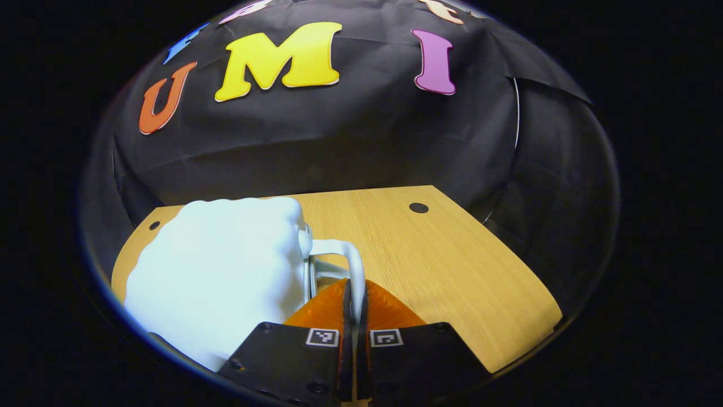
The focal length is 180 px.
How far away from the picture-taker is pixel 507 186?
0.517 meters

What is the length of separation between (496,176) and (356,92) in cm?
58.4

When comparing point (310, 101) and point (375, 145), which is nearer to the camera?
point (310, 101)

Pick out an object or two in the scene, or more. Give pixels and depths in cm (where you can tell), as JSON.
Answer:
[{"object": "suitcase", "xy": [220, 288]}, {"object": "table", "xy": [429, 271], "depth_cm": 27.9}]

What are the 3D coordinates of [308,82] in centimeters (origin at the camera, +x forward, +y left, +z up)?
(32.1, 12.6, 33.8)

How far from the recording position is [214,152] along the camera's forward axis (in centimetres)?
34.5

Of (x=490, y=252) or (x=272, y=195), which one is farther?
(x=272, y=195)

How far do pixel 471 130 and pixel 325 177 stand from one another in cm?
50.9

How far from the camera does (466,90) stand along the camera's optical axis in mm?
384

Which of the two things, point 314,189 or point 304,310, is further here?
point 314,189

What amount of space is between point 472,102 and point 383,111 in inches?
13.05

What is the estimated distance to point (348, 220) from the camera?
0.399 m

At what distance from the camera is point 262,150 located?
38.7 cm

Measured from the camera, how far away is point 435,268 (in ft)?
0.928

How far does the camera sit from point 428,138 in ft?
1.546

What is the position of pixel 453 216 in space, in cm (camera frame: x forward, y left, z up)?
(42.6, -24.6, -3.4)

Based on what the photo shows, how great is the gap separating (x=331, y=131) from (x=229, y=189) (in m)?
0.345

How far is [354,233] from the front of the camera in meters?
0.360
